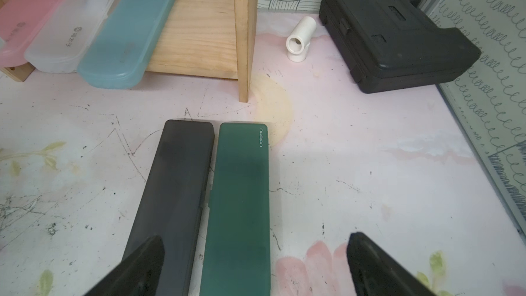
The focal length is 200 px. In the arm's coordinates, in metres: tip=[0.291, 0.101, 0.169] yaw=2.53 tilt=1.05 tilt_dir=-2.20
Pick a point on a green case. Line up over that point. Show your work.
Green case: at (236, 273)
Where the gripper would land: (250, 259)
Offset right in the picture ≈ -0.014 m
Offset up in the picture ≈ -0.011 m
Picture right, in the arm's axes = (cos(yaw), sin(yaw)) = (cos(2.53), sin(2.53)) = (-0.819, 0.574)
Picture up, in the arm's axes = (-sin(yaw), cos(yaw)) = (-0.574, -0.819)
Move = offset right * picture right + offset up * picture up = -0.014 * (-0.819, 0.574) + (-0.011) * (-0.574, -0.819) = (0.018, 0.001) m
New position = tip + move = (0.291, 0.101) + (0.018, 0.001) = (0.309, 0.102) m
Length of the move = sqrt(0.018^2 + 0.001^2) = 0.018 m
Lined up before the move (within 0.02 m)? 0.018 < 0.02, so yes
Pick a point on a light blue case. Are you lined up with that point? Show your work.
Light blue case: at (114, 62)
Where the gripper would land: (250, 259)
Offset right in the picture ≈ -0.176 m
Offset up in the picture ≈ 0.193 m
Picture right, in the arm's axes = (cos(yaw), sin(yaw)) = (cos(2.53), sin(2.53)) = (-0.819, 0.574)
Picture up, in the arm's axes = (-sin(yaw), cos(yaw)) = (-0.574, -0.819)
Move = offset right * picture right + offset up * picture up = -0.176 * (-0.819, 0.574) + 0.193 * (-0.574, -0.819) = (0.033, -0.259) m
New position = tip + move = (0.291, 0.101) + (0.033, -0.259) = (0.324, -0.158) m
Length of the move = sqrt(0.033^2 + (-0.259)^2) = 0.261 m
Lined up (within 0.02 m)? 0.261 >= 0.02, so no
